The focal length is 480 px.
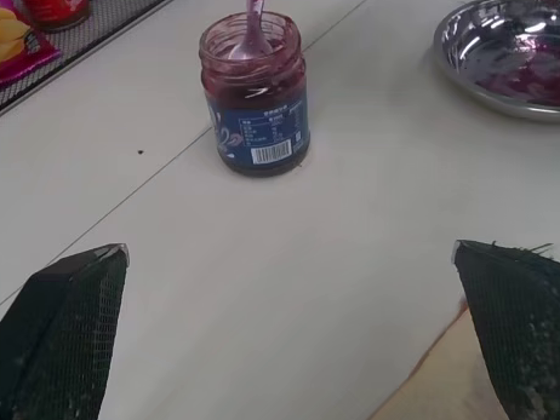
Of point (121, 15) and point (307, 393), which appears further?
point (121, 15)

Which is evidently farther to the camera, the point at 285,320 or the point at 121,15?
the point at 121,15

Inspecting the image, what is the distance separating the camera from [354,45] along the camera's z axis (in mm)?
377

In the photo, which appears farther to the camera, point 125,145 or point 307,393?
point 125,145

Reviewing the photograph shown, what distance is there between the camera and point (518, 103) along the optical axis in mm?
283

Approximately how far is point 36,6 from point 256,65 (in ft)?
0.952

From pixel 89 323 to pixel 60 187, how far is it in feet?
0.849

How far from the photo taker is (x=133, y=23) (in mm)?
436

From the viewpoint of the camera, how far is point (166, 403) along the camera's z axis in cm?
20.7

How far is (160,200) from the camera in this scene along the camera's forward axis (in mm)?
291

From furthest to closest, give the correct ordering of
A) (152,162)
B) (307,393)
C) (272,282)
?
1. (152,162)
2. (272,282)
3. (307,393)

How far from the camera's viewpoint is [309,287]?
0.240 metres

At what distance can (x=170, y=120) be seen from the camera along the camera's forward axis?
34.1 cm

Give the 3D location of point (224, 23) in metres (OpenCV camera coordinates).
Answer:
(-0.030, -0.100, 0.255)

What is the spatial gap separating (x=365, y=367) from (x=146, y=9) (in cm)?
37.9

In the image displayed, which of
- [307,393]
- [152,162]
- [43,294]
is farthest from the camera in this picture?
[152,162]

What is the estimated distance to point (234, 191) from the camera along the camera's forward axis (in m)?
0.289

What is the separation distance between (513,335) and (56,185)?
296 mm

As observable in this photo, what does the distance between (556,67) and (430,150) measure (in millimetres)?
117

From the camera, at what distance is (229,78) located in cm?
24.2

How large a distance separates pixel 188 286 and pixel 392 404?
0.115 m

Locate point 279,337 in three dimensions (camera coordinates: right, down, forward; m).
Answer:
(0.000, 0.060, 0.223)

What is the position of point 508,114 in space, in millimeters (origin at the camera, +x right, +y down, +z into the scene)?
(138, -58, 298)
